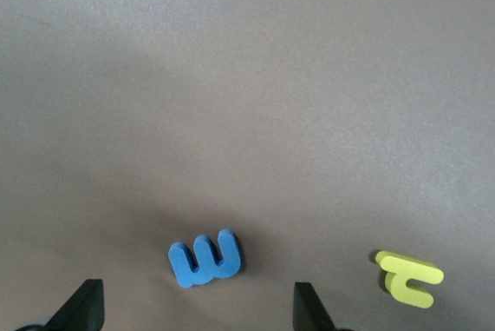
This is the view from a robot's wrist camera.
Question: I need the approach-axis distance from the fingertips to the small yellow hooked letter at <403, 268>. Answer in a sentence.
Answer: The fingertips would draw even with the small yellow hooked letter at <403, 268> after a forward move of 1.1 centimetres.

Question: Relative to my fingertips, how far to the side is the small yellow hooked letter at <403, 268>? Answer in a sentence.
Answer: The off-center distance of the small yellow hooked letter at <403, 268> from the gripper centerline is 10.6 centimetres right.

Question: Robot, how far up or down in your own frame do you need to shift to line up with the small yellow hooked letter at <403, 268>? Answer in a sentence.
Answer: In the wrist view, the vertical jog that puts the tool tip in line with the small yellow hooked letter at <403, 268> is 1.1 centimetres up.

